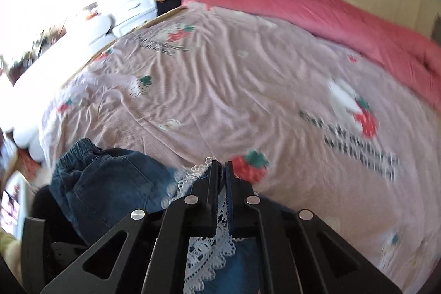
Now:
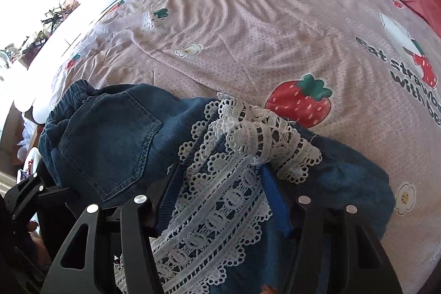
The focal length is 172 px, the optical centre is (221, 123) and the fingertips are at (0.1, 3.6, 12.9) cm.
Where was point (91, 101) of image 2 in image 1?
[98, 160]
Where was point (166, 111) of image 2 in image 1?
[156, 176]
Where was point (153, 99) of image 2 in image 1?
[146, 166]
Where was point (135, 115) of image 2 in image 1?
[134, 176]
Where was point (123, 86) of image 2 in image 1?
[121, 150]
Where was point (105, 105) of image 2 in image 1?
[110, 166]
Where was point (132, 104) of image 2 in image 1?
[131, 167]
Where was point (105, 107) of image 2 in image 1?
[110, 167]
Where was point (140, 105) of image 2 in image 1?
[137, 169]
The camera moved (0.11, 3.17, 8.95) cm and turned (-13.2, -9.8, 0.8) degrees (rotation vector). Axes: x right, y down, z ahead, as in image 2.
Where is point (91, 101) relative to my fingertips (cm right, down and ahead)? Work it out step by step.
Same point in image 1: (98, 160)
Lens distortion: large, but it mostly cancels out here
Without the rotation = (98, 160) rotated by (13.2, 9.8, -0.8) degrees = (140, 119)
Parallax in x = 140 - 91 = 49 px
Pixels from centre = 140 - 221 = -81 px
Depth = (focal length * move right - pixels from centre * move ahead) / parallax = (172 * 0.11 - (-81) * 8.95) / 49 = (18.92 - (-724.95)) / 49 = 743.87 / 49 = 15.2 cm
Right of the camera ~ -14.8 cm
Down from the camera ~ -2.5 cm
From the fingertips = (right, down, depth) - fingertips = (-14.8, -2.5, 15.2) - (0.1, 3.6, 12.9) = (-14.9, -6.1, 2.3) cm
Between the fingers? no
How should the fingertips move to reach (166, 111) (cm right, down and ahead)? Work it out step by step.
Same point in image 1: (156, 176)
Lens distortion: too large to triangulate
Depth ~ 15.2 cm
Right of the camera ~ -5.1 cm
Down from the camera ~ -1.1 cm
From the fingertips = (right, down, depth) - fingertips = (-5.1, -1.1, 15.2) - (0.1, 3.6, 12.9) = (-5.2, -4.7, 2.3) cm
Between the fingers? no
